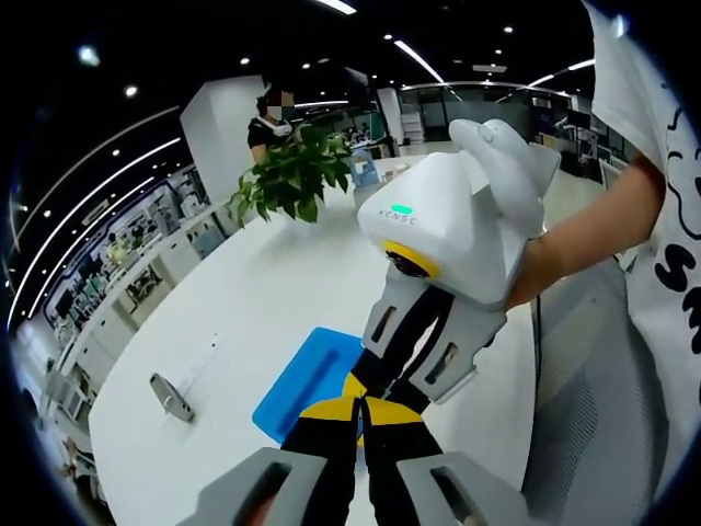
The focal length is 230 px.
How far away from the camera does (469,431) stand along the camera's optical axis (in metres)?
0.21

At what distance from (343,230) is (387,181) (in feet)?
0.66

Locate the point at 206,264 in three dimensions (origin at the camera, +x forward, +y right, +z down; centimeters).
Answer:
(81.6, -65.5, -7.2)

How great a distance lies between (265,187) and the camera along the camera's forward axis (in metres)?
0.56

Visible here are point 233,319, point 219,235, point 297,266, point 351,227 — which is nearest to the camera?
point 233,319

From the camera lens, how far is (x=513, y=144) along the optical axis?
0.06 m

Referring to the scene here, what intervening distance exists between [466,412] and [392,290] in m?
0.20

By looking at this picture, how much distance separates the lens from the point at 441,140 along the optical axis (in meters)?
4.67

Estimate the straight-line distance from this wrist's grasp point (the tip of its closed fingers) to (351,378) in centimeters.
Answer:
3.7

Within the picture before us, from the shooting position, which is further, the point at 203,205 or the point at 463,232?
the point at 203,205

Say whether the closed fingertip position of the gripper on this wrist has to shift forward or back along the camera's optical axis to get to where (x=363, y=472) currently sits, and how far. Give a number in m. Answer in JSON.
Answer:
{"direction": "forward", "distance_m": 0.083}

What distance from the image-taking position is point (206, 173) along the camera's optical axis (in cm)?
251.3

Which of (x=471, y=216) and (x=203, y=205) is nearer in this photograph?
(x=471, y=216)

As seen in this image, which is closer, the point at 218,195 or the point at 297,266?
the point at 297,266

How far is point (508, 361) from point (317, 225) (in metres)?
0.69

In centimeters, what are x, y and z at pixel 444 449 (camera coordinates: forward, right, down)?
(19.9, 9.5, 19.2)

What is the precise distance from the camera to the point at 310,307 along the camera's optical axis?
17.76 inches

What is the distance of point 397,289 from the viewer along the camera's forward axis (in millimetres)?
147

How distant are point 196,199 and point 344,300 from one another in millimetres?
3613

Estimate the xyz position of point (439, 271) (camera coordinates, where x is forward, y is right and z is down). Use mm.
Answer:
(85, 30, -4)

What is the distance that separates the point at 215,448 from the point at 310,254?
1.694 feet

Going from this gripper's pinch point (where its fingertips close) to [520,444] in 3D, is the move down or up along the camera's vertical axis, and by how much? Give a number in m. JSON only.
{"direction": "down", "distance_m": 0.131}

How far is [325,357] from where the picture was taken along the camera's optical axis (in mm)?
336

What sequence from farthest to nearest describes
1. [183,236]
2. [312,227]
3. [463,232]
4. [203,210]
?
[203,210]
[183,236]
[312,227]
[463,232]

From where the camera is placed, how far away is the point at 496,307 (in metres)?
0.10

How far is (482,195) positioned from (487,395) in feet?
0.86

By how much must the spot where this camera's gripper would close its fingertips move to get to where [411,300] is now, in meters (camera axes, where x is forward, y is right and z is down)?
(0.023, 0.027, -0.047)
